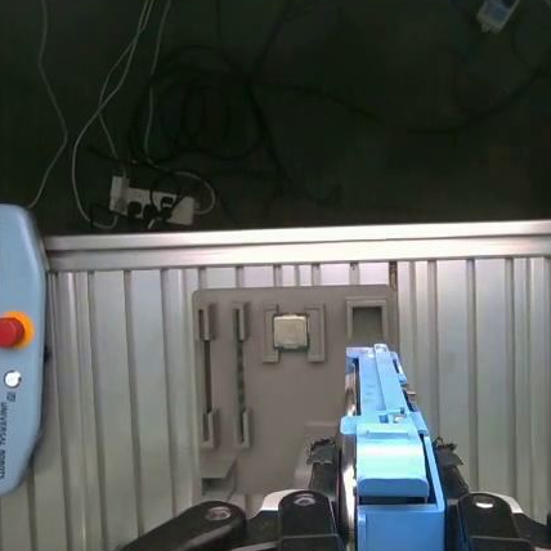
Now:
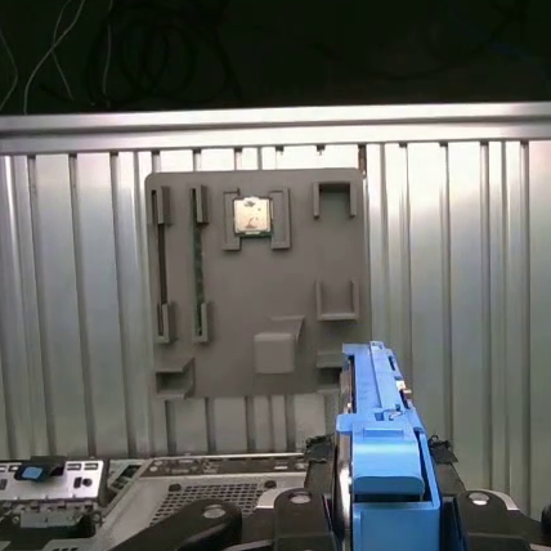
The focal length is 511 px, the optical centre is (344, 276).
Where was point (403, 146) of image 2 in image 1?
[432, 262]
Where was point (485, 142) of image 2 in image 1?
[511, 258]
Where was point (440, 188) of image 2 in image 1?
[467, 300]
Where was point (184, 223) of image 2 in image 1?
[228, 338]
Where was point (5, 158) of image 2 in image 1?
[68, 275]
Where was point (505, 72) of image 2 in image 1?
[533, 125]
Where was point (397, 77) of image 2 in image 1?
[425, 132]
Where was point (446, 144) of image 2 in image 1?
[472, 261]
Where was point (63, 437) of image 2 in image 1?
[115, 530]
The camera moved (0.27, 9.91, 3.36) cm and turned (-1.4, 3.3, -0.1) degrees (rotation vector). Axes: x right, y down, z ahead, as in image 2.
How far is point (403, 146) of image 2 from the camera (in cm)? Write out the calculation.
In image 1: (432, 262)
Lens distortion: small
With the camera's turn undone = (432, 262) rotated by (1.4, -3.3, 0.1) degrees = (402, 250)
Disparity in y = 250 − 146 = 104 px
Pixels from centre = 250 − 276 = -26 px
Depth = (focal length × move down − pixels from centre × move ahead) ÷ disparity = (511 × 9.91 − (-26) × 3.36) ÷ 104 = (5064.01 − (-87.36)) ÷ 104 = 5151.37 ÷ 104 = 49.5 cm
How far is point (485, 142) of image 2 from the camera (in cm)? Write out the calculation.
In image 1: (511, 258)
Lens distortion: small
With the camera's turn undone = (511, 258) rotated by (1.4, -3.3, 0.1) degrees = (479, 246)
Disparity in y = 246 − 142 = 104 px
Pixels from centre = 246 − 276 = -30 px
Depth = (focal length × move down − pixels from centre × move ahead) ÷ disparity = (511 × 9.91 − (-30) × 3.36) ÷ 104 = (5064.01 − (-100.8)) ÷ 104 = 5164.81 ÷ 104 = 49.7 cm
